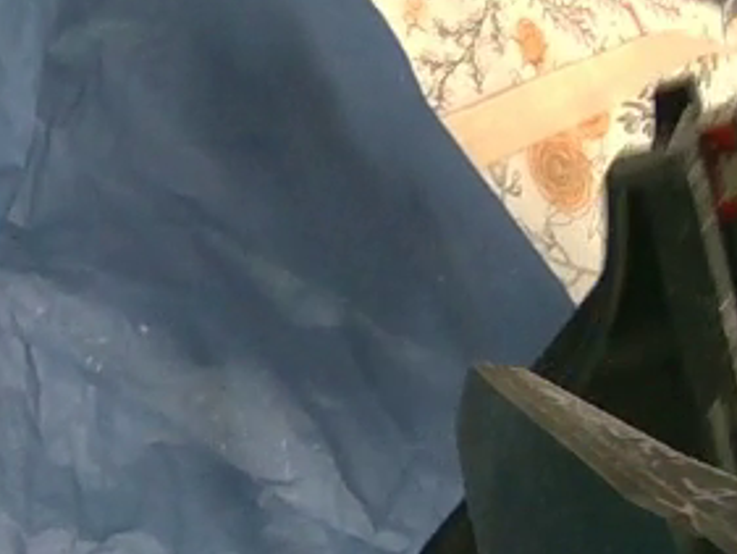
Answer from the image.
Question: Could you estimate how far the surface at (40, 345) is from the camera? Answer in millimetres. No need to be exact.
Answer: 301

Question: How far off is the surface at (664, 213) from whoever took this picture? Answer in millimetres. No need to be exact.
Answer: 226

Question: What depth does the camera see the surface at (166, 85) at? Answer in millimetres. No need to be exact.
Answer: 355

Question: What depth would a depth sensor at the camera report for the surface at (512, 518)? Answer in millimetres. No need to be exact.
Answer: 136

Question: Determine whether the surface at (533, 471) is positioned at a distance of less than 60mm from the camera. Return a boolean.
Answer: false

Question: Nearer to camera: the surface at (714, 227), or the surface at (316, 526)?
Answer: surface at (714, 227)

